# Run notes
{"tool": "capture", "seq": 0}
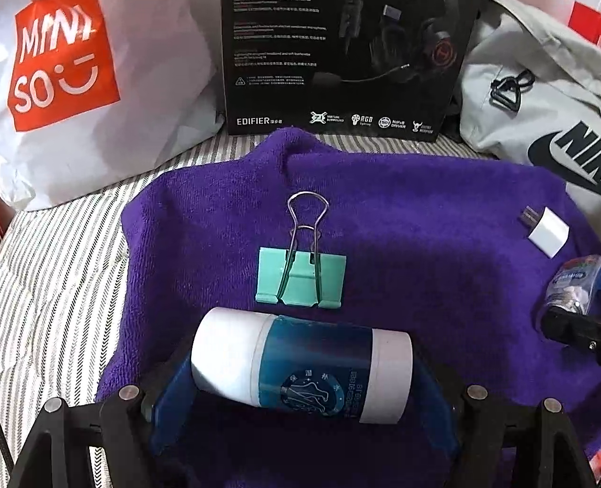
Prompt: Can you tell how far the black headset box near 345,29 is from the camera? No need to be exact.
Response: 18 centimetres

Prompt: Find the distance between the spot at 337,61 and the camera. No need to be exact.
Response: 20 centimetres

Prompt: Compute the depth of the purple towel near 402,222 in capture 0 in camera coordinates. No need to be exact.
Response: 18 centimetres

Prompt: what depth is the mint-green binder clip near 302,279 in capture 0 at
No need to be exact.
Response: 13 centimetres

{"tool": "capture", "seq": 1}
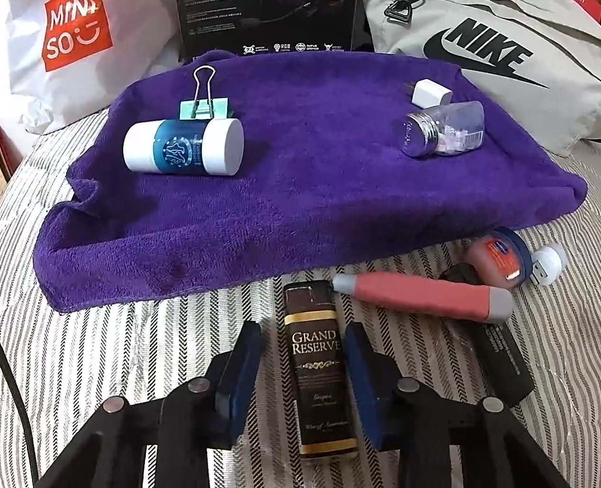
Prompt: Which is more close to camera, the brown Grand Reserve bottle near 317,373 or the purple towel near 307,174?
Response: the brown Grand Reserve bottle

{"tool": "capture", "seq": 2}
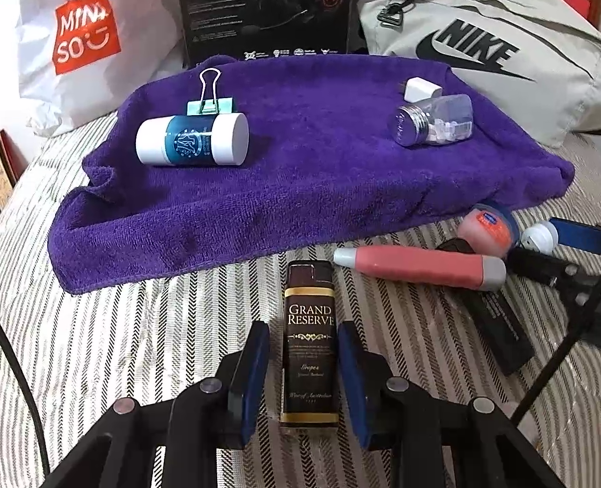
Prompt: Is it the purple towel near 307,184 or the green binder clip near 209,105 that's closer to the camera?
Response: the purple towel

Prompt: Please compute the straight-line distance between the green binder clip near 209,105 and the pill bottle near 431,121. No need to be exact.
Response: 18 centimetres

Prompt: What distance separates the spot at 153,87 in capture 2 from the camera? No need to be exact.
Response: 23 centimetres

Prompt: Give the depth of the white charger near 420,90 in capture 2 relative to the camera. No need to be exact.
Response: 23 centimetres

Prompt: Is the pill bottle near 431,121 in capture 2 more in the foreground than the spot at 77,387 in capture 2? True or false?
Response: false

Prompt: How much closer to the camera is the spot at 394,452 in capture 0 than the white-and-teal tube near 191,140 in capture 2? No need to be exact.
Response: 7 centimetres

